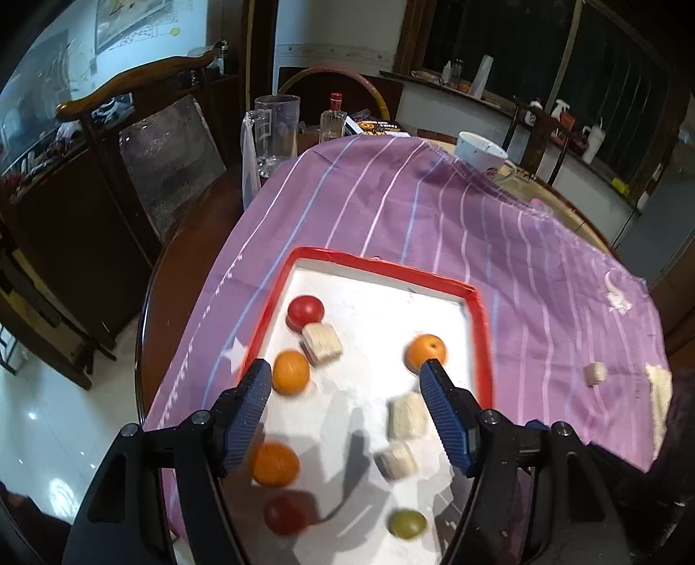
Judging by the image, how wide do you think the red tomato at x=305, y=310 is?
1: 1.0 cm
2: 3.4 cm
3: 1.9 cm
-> 2
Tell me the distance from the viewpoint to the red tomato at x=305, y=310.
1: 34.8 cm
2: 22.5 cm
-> 2
